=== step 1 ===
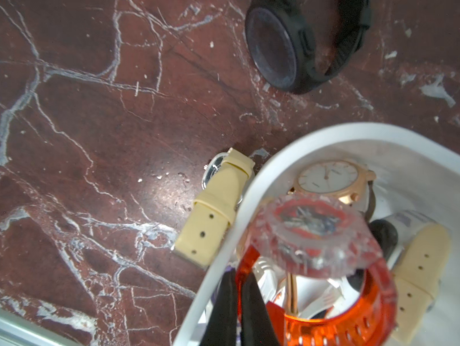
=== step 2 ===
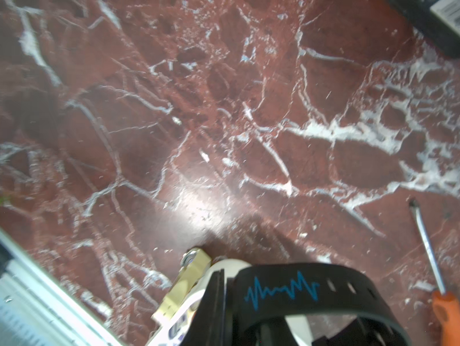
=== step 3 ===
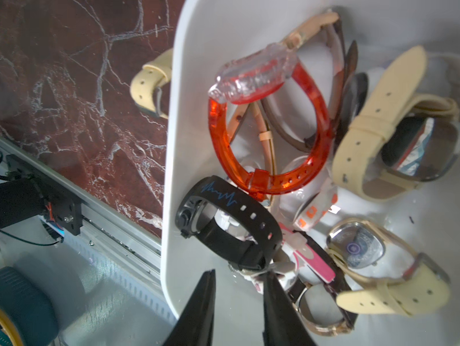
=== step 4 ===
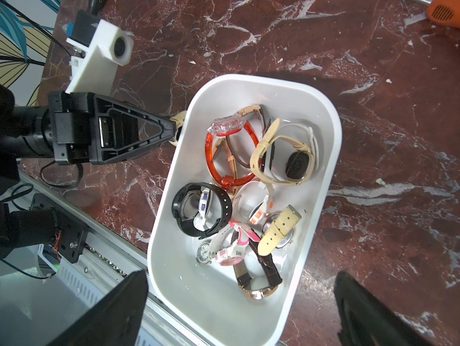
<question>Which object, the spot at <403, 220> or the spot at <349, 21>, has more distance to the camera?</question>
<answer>The spot at <349, 21>.</answer>
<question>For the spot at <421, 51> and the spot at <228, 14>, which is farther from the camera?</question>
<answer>The spot at <228, 14>.</answer>
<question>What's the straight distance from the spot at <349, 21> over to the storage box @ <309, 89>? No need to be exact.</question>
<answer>13 cm.</answer>
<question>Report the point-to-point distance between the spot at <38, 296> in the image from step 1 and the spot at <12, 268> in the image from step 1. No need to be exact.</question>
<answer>3 cm.</answer>
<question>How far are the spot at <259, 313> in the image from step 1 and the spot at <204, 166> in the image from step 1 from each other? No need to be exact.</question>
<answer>9 cm.</answer>
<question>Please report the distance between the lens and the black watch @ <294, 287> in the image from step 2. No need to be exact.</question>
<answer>7 cm.</answer>
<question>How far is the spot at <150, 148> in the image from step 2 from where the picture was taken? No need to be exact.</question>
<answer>24 cm.</answer>
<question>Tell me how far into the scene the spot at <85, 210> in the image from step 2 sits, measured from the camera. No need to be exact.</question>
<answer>27 cm.</answer>
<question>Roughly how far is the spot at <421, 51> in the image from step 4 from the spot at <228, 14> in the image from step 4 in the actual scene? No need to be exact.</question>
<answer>25 cm.</answer>
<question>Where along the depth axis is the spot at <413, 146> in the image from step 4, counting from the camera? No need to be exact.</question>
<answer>19 cm.</answer>
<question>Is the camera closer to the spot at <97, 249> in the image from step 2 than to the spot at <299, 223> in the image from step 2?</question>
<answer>No.</answer>
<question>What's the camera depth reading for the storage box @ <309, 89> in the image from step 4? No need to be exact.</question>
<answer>17 cm.</answer>
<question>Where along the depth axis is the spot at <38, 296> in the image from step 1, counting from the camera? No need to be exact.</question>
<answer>18 cm.</answer>
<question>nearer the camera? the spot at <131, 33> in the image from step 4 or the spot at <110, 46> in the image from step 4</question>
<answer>The spot at <110, 46> in the image from step 4.</answer>
